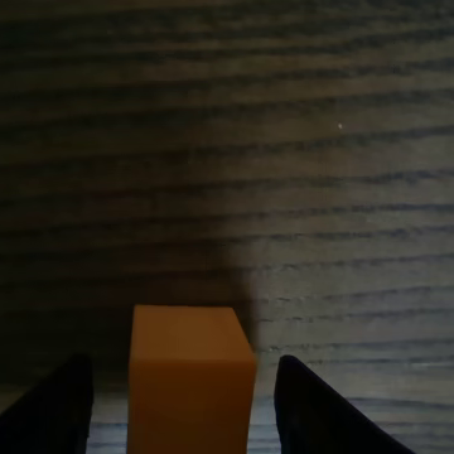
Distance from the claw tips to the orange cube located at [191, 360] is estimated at 2.0 cm.
